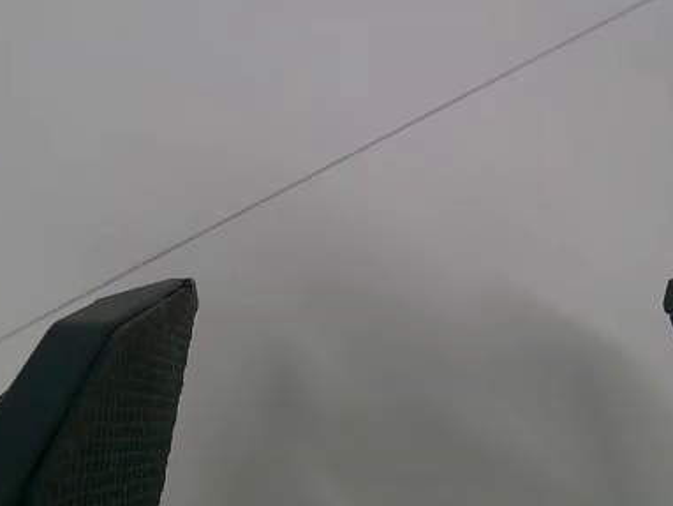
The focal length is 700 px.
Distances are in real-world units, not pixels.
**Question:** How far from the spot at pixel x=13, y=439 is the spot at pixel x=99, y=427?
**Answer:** 9 millimetres

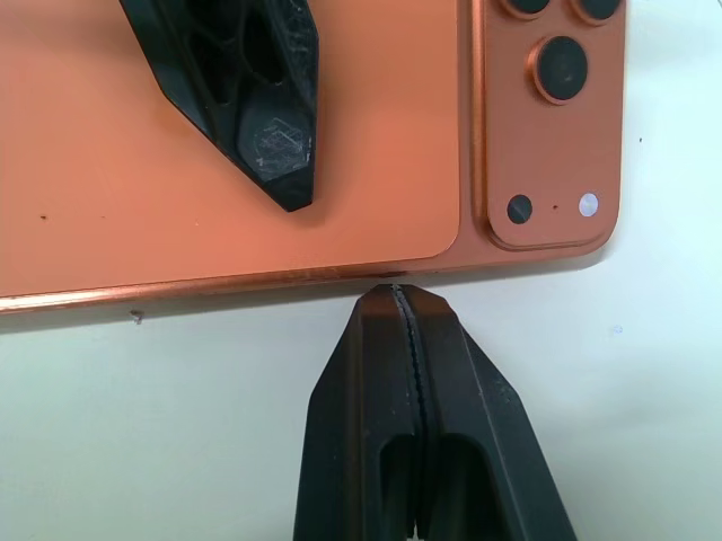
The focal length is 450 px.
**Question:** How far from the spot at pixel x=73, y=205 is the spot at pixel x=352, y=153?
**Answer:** 54 millimetres

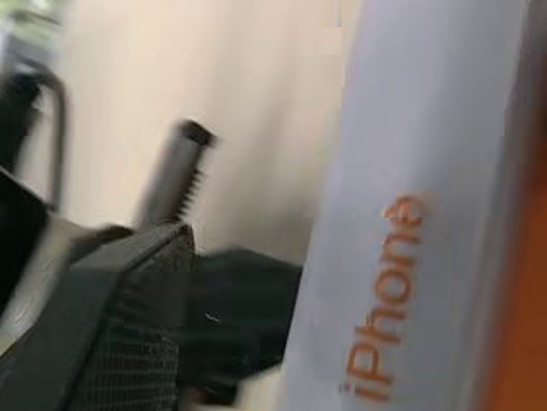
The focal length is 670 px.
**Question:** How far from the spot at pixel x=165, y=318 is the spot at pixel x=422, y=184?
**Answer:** 41 millimetres

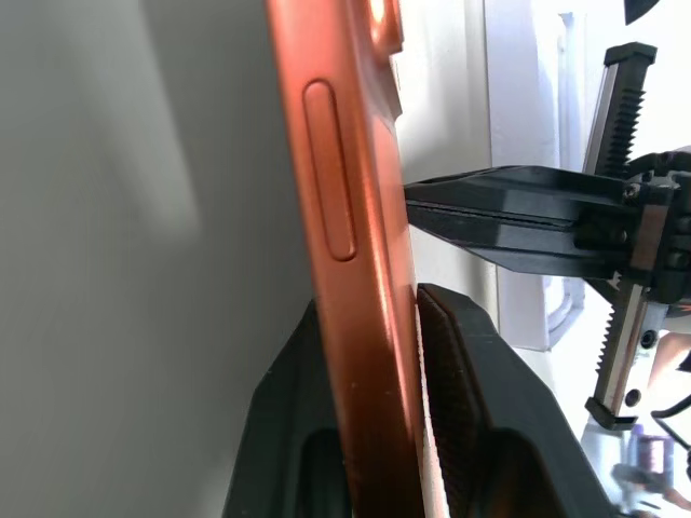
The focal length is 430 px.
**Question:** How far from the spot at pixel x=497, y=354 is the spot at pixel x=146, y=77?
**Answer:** 75 millimetres

